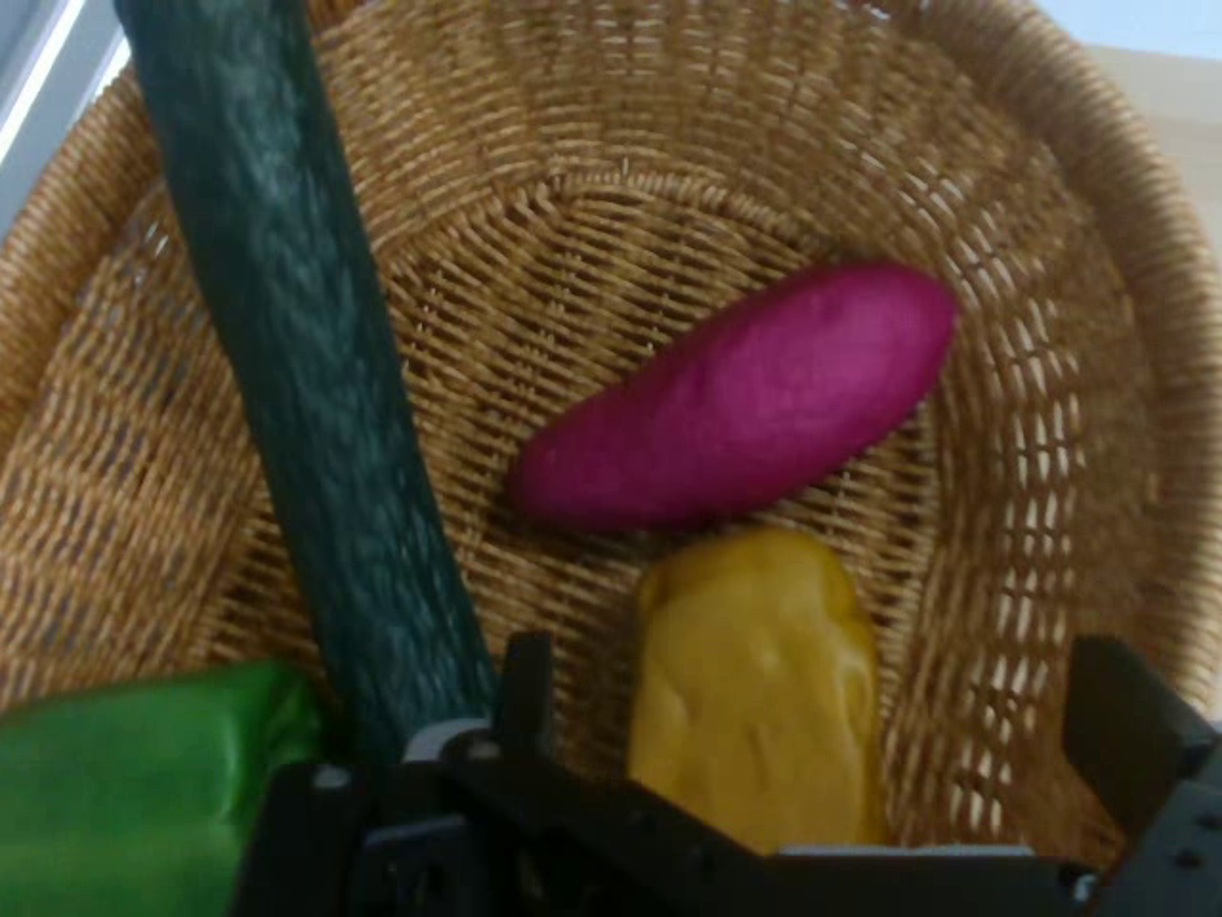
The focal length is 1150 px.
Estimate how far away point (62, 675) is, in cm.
27.7
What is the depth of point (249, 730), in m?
0.241
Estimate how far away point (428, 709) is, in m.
0.241
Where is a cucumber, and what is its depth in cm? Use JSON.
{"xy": [306, 384], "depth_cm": 23.3}
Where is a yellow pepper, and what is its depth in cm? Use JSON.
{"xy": [762, 669], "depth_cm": 23.8}
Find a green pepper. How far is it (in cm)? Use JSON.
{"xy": [153, 782], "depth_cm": 23.6}
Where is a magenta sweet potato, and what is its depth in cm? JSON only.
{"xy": [743, 404], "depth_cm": 26.1}
